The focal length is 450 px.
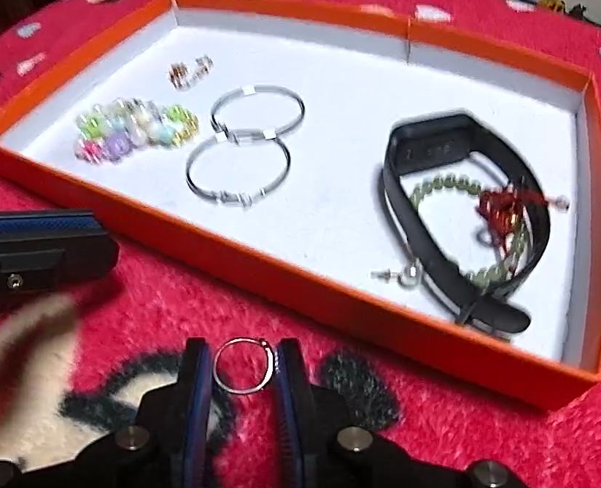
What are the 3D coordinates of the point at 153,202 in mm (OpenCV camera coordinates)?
(-66, -19, 193)

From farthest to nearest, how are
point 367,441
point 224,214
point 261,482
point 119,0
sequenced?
point 119,0 > point 224,214 > point 261,482 > point 367,441

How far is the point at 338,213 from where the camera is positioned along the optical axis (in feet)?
0.602

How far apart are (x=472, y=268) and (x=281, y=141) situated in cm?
10.8

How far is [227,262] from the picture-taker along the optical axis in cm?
14.9

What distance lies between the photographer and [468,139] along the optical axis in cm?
18.9

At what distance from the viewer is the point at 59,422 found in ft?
0.422

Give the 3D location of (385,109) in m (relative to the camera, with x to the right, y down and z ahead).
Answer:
(0.046, -0.071, 0.228)

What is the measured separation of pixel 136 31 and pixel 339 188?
20.5 cm

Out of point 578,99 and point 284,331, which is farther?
point 578,99

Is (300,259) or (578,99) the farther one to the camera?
(578,99)

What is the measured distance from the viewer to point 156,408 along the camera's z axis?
9.0 centimetres

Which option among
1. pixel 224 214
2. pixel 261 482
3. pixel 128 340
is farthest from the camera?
pixel 224 214

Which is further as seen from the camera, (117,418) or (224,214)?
(224,214)

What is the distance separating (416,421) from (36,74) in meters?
0.364

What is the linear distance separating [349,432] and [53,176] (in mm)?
159

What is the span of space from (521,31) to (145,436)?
372 millimetres

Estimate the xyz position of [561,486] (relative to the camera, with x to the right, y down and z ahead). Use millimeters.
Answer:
(88, 78, 112)

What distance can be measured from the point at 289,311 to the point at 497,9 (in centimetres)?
34.2

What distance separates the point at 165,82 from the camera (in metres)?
0.260

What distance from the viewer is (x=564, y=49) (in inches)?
11.20

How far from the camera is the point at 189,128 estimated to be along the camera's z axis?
0.221 m

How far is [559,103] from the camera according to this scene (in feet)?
0.738
